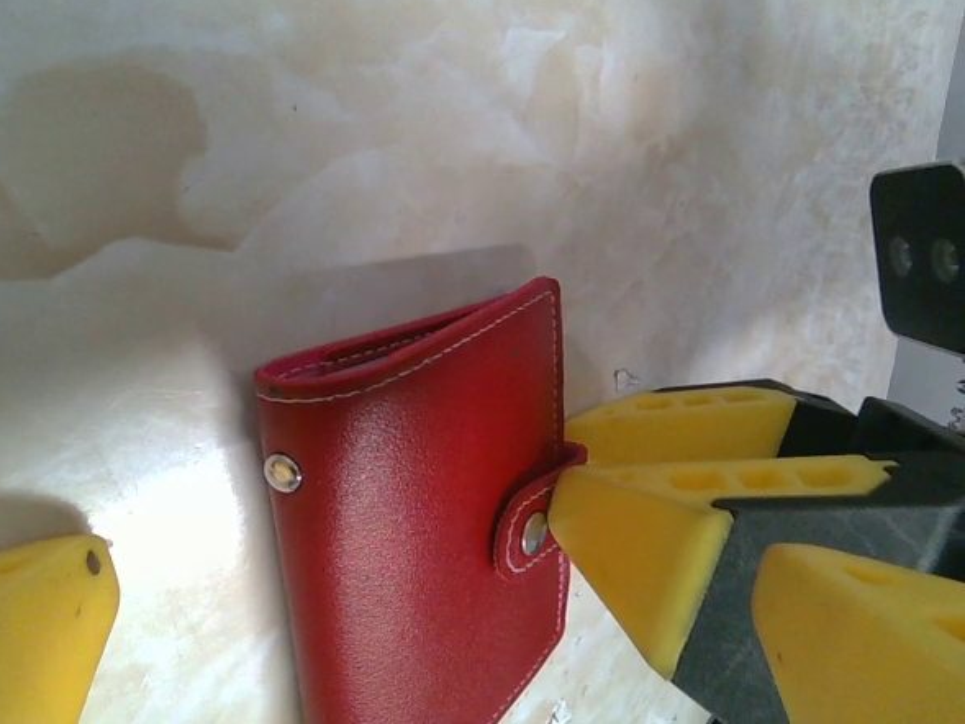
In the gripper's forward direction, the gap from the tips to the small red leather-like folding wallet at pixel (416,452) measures 23 mm.
